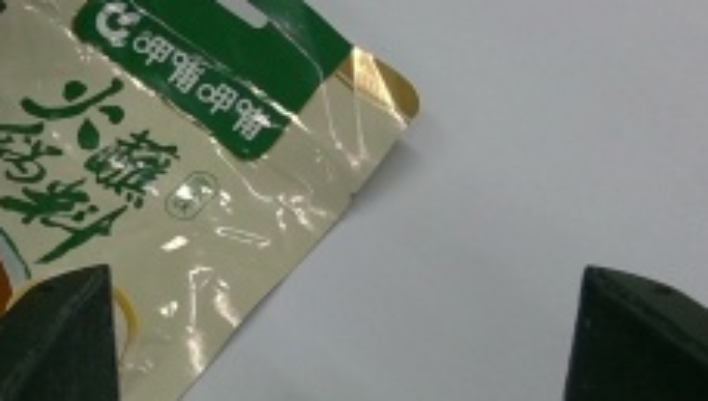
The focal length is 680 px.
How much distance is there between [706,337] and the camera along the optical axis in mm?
80

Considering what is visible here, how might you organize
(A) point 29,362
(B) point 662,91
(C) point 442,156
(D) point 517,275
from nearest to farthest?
(A) point 29,362 → (D) point 517,275 → (C) point 442,156 → (B) point 662,91

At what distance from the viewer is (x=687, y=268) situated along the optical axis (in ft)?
0.653

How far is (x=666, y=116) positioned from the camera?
0.242 meters

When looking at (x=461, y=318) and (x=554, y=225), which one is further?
(x=554, y=225)

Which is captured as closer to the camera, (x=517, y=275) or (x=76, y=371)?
(x=76, y=371)

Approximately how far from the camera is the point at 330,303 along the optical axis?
17.2 centimetres

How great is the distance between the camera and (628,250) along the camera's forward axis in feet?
0.656

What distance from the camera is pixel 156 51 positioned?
0.644 feet

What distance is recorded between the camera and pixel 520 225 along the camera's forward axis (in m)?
0.200

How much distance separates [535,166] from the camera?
217mm

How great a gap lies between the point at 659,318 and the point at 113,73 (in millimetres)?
160

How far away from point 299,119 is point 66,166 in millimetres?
64

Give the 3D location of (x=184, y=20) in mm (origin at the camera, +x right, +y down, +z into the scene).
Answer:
(-50, -52, 198)

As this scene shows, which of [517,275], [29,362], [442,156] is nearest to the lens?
[29,362]

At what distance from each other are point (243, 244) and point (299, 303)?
2.3cm

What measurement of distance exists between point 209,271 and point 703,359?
120 mm

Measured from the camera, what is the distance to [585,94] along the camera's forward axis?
0.796ft

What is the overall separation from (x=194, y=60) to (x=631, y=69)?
0.157 m

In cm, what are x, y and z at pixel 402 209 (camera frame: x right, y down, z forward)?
(1.3, 0.3, 19.6)

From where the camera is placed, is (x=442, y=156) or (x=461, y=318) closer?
(x=461, y=318)

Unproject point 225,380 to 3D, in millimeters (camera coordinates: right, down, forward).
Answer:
(-30, 42, 153)
